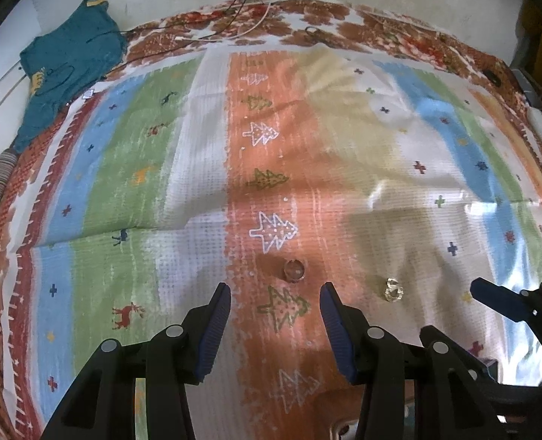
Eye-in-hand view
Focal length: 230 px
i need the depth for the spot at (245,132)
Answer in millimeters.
261 millimeters.

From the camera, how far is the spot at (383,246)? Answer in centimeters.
19.7 centimeters.

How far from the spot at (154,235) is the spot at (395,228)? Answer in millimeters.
229 millimeters.

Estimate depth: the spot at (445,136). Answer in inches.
10.7 inches.

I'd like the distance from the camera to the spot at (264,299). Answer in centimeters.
17.5 centimeters.

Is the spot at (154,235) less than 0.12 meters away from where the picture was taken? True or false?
False.

